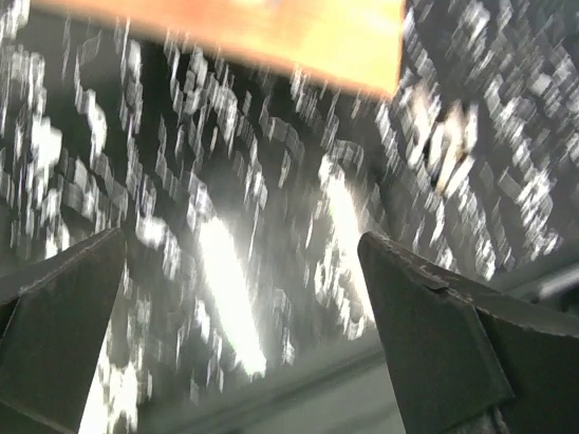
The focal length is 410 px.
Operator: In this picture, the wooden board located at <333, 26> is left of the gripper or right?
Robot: Right
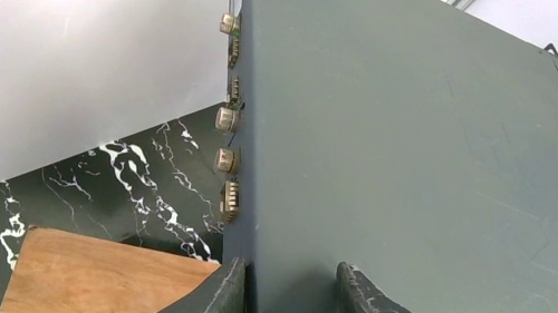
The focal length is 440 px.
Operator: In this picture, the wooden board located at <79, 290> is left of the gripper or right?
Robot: Left
